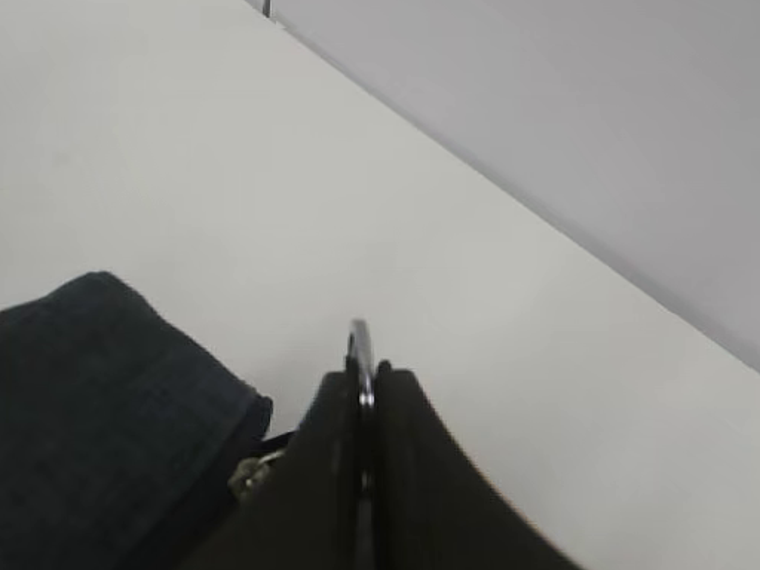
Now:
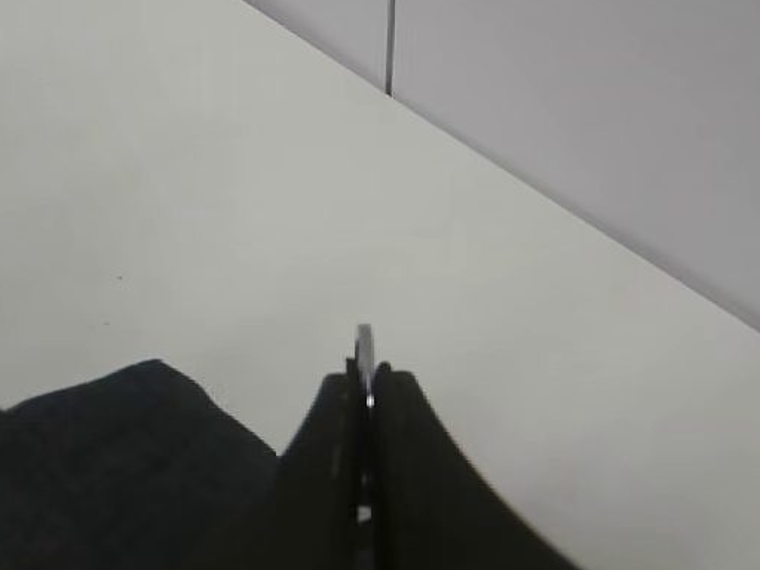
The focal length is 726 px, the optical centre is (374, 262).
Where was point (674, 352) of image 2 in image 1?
[525, 272]
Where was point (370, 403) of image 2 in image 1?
on the gripper
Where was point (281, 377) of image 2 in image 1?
[165, 293]
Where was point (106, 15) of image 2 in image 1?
out of view
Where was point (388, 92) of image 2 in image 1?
[266, 14]
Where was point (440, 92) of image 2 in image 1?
[318, 19]
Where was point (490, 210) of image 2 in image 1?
[365, 138]
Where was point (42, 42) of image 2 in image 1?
out of view
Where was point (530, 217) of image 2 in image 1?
[402, 147]
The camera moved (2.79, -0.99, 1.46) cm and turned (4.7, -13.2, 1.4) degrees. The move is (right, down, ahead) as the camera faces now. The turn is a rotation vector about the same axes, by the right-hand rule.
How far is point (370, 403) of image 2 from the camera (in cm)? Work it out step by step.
Same point in image 1: it moves with the camera, so can't triangulate
Estimated depth ≈ 10.3 cm
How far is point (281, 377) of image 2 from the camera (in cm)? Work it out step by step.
Same point in image 1: (165, 293)
Lens distortion: small
Without the rotation = (165, 293) rotated by (-4.7, 13.2, -1.4) degrees = (338, 354)
Shift in x = 338 - 281 = 57 px
Pixels from centre = 338 - 374 = -36 px
Depth = (focal length × move right - pixels from centre × move ahead) / shift = (726 × 2.79 - (-36) × 1.46) / 57 = (2025.54 - (-52.56)) / 57 = 2078.1 / 57 = 36.5 cm
